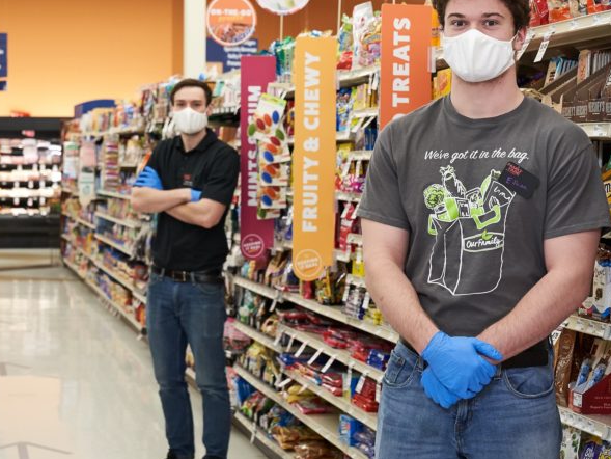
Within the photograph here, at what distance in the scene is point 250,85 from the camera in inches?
220

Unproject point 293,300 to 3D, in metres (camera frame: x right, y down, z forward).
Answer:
(-0.06, 0.35, 5.37)

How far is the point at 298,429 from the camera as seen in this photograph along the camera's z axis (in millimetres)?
5461

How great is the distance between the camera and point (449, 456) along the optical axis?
2244mm

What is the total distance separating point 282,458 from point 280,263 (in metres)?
1.00

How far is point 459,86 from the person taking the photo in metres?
2.31

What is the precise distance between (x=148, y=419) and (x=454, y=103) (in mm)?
4803

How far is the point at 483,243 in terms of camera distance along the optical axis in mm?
2197

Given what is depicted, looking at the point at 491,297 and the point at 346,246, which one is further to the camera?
the point at 346,246

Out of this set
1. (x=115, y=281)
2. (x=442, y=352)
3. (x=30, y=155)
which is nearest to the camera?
(x=442, y=352)

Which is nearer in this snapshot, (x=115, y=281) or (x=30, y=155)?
(x=115, y=281)

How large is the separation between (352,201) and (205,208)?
0.69 m

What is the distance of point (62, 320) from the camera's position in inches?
431

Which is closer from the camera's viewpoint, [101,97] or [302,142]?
[302,142]

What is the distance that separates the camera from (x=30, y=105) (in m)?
20.9

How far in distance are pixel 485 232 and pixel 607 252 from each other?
96 centimetres

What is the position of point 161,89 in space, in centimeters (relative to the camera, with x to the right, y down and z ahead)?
(-113, -109, 829)

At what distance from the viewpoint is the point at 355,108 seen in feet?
15.4

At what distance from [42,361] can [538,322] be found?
23.1ft

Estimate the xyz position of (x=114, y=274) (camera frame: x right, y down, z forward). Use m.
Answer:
(-1.99, 0.47, 11.10)

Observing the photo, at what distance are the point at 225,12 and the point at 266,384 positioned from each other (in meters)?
7.27

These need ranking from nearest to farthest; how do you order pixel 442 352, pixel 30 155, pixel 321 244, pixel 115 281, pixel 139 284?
1. pixel 442 352
2. pixel 321 244
3. pixel 139 284
4. pixel 115 281
5. pixel 30 155

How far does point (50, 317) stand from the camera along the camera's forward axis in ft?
36.7
